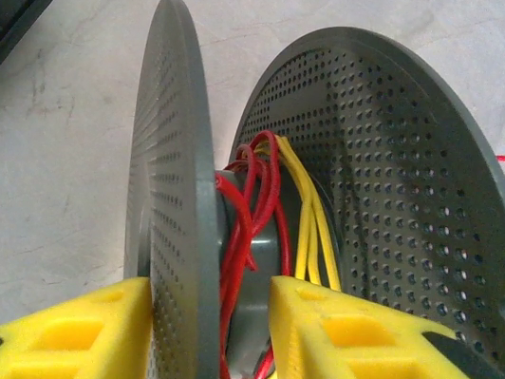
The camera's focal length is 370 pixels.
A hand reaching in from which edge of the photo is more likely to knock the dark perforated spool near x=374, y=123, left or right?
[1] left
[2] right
2
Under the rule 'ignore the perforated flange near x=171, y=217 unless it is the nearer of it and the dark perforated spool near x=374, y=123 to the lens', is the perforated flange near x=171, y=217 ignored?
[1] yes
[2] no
2
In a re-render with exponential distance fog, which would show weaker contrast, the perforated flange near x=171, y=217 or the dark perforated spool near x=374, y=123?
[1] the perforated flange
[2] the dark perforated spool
2
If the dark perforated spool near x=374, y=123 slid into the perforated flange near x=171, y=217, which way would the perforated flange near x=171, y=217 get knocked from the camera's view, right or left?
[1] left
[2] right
1
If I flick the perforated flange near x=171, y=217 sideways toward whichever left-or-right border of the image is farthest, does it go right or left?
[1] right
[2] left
1
